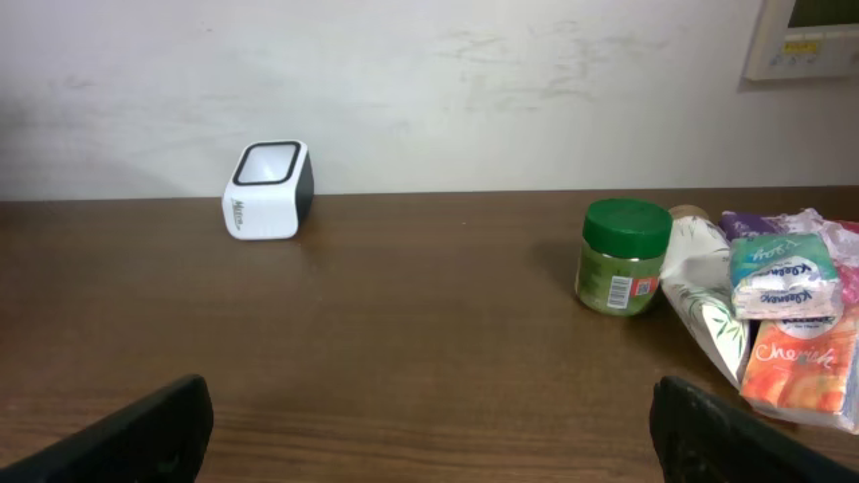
Need the left-right offset of the green lid @ column 627, row 223 wrt the fingertips.
Answer: right: 6.1 in
What's the distance from the claw tips to the teal packet @ column 785, row 282?
Answer: 11.3 in
